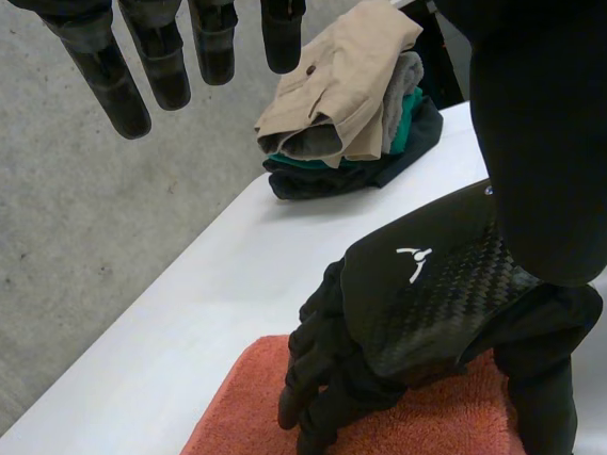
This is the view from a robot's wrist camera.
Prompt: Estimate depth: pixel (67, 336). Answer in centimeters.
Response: Estimated at 62.1 cm.

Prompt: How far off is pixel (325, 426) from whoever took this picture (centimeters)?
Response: The depth is 20.4 cm.

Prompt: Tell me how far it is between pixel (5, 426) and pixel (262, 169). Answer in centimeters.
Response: The distance is about 69.7 cm.

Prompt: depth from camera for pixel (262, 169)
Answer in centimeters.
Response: It's 102.8 cm away.

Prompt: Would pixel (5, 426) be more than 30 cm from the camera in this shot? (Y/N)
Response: Y.

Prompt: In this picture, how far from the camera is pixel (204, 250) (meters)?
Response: Maybe 0.741 m.

